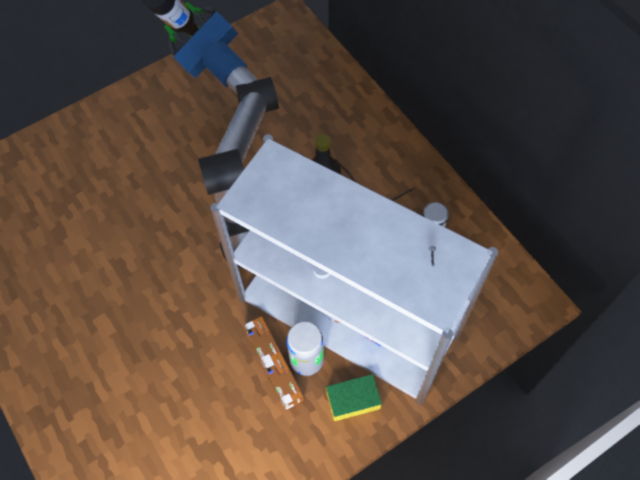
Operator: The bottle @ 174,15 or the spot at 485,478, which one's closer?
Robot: the bottle @ 174,15
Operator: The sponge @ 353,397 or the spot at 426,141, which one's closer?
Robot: the sponge @ 353,397
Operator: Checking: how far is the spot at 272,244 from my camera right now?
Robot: 1.44 m
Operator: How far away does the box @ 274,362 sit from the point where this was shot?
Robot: 1.51 m
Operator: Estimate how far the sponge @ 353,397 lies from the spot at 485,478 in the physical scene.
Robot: 1.07 m
